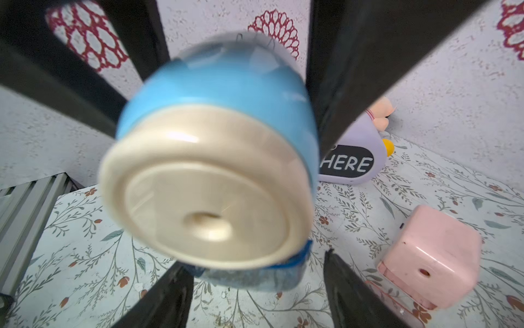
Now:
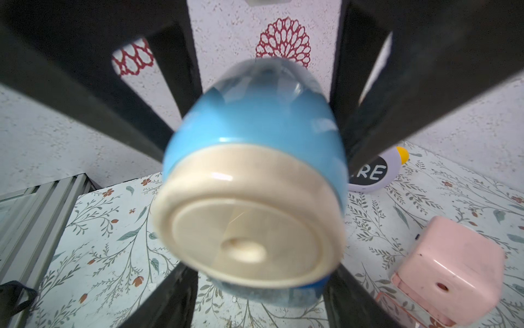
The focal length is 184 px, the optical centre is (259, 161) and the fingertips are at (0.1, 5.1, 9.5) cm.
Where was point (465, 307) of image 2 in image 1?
[445, 291]
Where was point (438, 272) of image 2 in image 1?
[420, 258]
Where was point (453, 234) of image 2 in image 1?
[435, 222]
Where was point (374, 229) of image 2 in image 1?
[361, 220]
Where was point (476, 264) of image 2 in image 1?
[455, 250]
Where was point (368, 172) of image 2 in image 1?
[355, 164]
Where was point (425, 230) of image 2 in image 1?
[409, 219]
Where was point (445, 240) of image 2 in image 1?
[427, 227]
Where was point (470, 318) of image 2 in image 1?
[450, 301]
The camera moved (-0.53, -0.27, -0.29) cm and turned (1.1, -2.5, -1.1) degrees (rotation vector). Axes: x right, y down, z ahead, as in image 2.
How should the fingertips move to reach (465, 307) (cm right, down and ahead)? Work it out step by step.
Same point in image 1: (445, 291)
Lens distortion: small
Corrected for the turn = (445, 291) rotated by (-1.1, 2.5, 1.1) degrees = (462, 307)
Disparity in x = 462 - 465 = -3 px, too small to triangulate
Depth ≈ 14.9 cm
Right of the camera ≈ 16.8 cm
Down from the camera ≈ 11.1 cm
From the fingertips = (right, down, depth) - fingertips = (16.8, 11.1, 14.9) - (0.1, 5.1, 9.5) = (16.7, 6.0, 5.4) cm
Between the fingers? no
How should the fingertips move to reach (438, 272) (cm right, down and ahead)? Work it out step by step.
Same point in image 1: (420, 258)
Lens distortion: small
Corrected for the turn = (420, 258) rotated by (-1.1, 2.5, 1.1) degrees = (435, 270)
Disparity in x = 435 - 438 = -3 px, too small to triangulate
Depth ≈ 15.7 cm
Right of the camera ≈ 15.3 cm
Down from the camera ≈ 8.9 cm
From the fingertips = (right, down, depth) - fingertips = (15.3, 8.9, 15.7) - (0.1, 5.1, 9.5) = (15.2, 3.8, 6.2) cm
Between the fingers? no
